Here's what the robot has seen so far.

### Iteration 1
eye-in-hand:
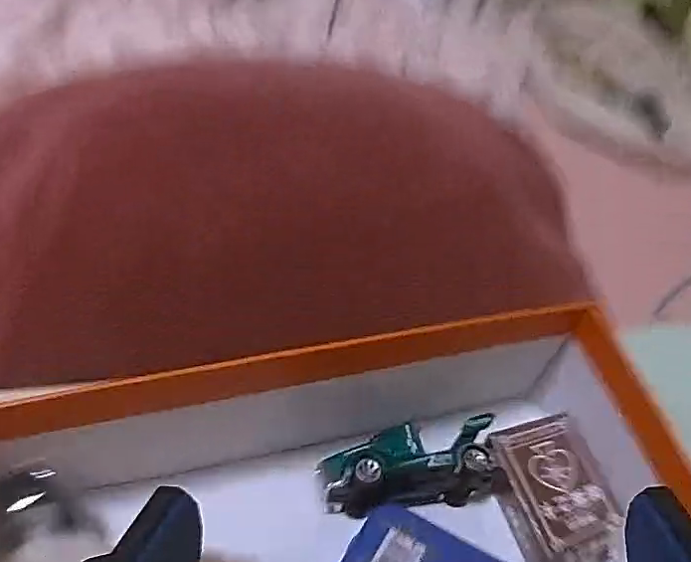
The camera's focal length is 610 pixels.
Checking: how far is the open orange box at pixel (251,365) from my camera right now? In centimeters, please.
19.1
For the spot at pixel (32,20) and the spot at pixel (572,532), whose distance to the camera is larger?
spot at pixel (32,20)
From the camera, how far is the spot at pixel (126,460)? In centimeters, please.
20.0

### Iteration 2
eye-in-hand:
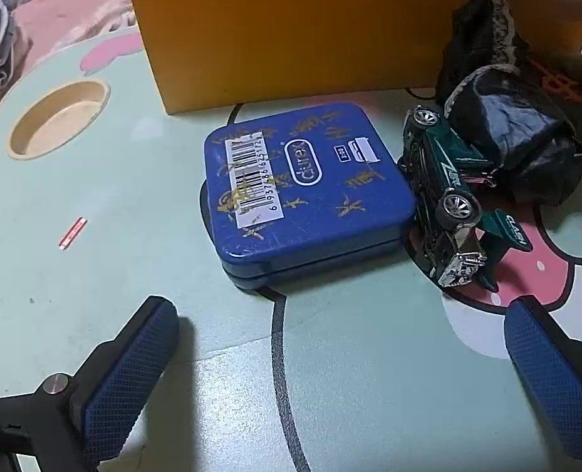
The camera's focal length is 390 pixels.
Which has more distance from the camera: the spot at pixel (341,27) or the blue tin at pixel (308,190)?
spot at pixel (341,27)
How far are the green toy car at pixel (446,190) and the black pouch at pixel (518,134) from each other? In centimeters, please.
3.6
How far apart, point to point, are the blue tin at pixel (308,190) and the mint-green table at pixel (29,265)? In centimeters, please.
12.5

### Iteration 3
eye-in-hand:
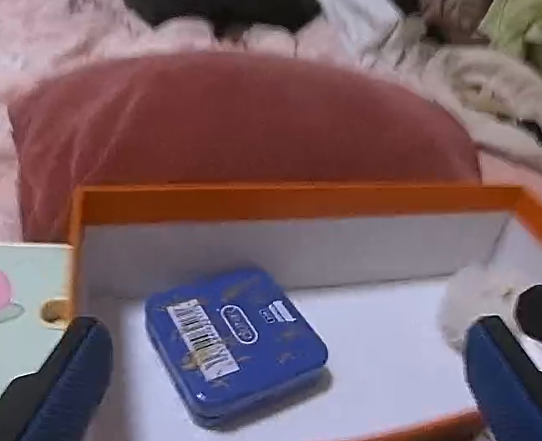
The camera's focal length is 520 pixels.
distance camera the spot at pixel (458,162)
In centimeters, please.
36.2
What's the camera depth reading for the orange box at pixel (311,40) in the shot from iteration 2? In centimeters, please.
15.6
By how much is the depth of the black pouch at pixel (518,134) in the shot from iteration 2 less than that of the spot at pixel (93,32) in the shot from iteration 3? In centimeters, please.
65.4
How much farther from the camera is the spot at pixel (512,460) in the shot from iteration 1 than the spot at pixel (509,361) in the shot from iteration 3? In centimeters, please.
13.4
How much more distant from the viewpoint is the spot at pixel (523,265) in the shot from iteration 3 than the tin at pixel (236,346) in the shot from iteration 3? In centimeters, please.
5.9
